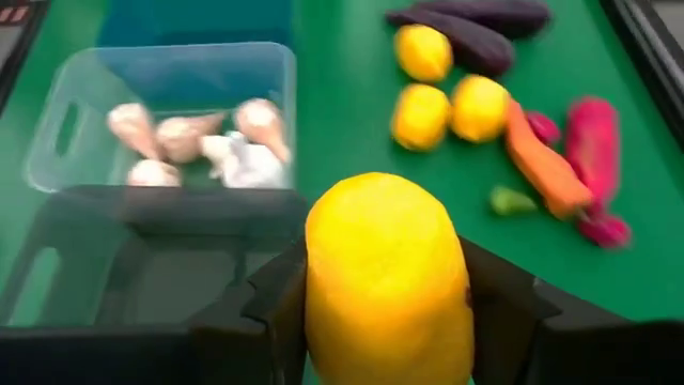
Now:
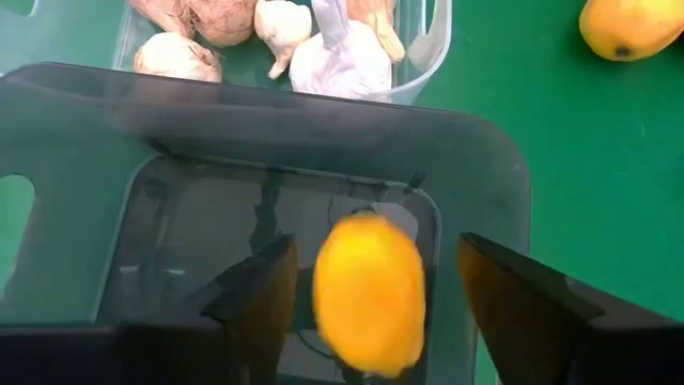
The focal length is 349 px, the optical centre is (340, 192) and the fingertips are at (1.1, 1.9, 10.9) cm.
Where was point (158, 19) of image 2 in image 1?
[144, 151]
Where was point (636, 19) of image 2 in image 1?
[409, 129]
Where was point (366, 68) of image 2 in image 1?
[262, 170]
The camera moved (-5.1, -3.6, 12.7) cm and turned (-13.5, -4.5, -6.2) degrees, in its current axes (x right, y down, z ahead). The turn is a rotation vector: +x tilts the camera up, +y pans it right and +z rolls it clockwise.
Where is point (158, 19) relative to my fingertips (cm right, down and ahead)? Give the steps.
Match in image 1: (144, 151)
Lens distortion: small
With the camera's turn undone = (144, 151) rotated by (13.5, 4.5, 6.2) degrees = (178, 47)
Disparity in y = 47 - 19 = 28 px
Pixels from centre = 47 - 192 = -145 px
Depth = (focal length · move down - pixels from centre · move ahead) / disparity = (349 · (-3.6) - (-145) · 12.7) / 28 = (-1256.4 - (-1841.5)) / 28 = 585.1 / 28 = 20.9 cm
Right of the camera ≈ -11.0 cm
Down from the camera ≈ -10.5 cm
Offset = (right, down, depth) - fingertips = (-11.0, -10.5, 20.9) - (1.1, 1.9, 10.9) = (-12.1, -12.4, 10.0) cm
If I closed now, would that point be between the fingertips? no
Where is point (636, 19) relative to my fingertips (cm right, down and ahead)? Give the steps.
Match in image 1: (409, 129)
Lens distortion: small
With the camera's turn undone = (409, 129) rotated by (13.5, 4.5, 6.2) degrees = (456, 47)
Disparity in x = 456 - 636 = -180 px
Pixels from centre = 456 - 340 = 116 px
Depth = (focal length · move right - pixels from centre · move ahead) / disparity = (349 · (-5.1) - 116 · 12.7) / (-180) = (-1779.9 - 1473.2) / (-180) = -3253.1 / (-180) = 18.1 cm
Right of the camera ≈ 15.5 cm
Down from the camera ≈ -9.1 cm
Offset = (right, down, depth) - fingertips = (15.5, -9.1, 18.1) - (1.1, 1.9, 10.9) = (14.4, -11.0, 7.2) cm
If I closed now, would that point be between the fingertips? no
